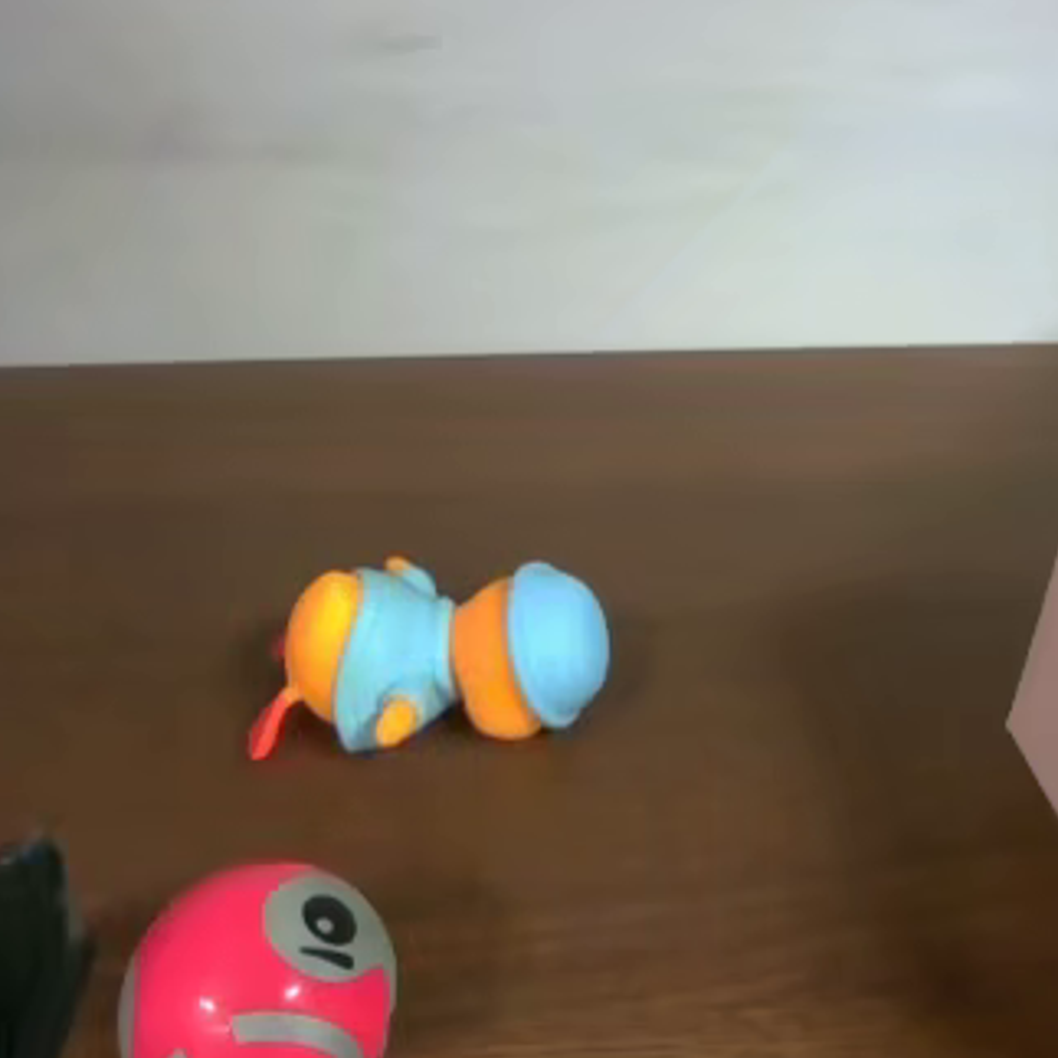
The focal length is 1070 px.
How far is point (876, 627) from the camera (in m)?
0.409
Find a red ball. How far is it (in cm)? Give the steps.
Position in the image: (260, 974)
Endpoints: (122, 982), (394, 982)
Span in the image = 394 - 122 = 272 px
Actual span ≈ 5.6 cm
Distance = focal length · actual span / span in the image = 1070 · 5.6 / 272 = 22.0 cm
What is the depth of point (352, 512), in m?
0.473
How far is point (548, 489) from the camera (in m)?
0.494
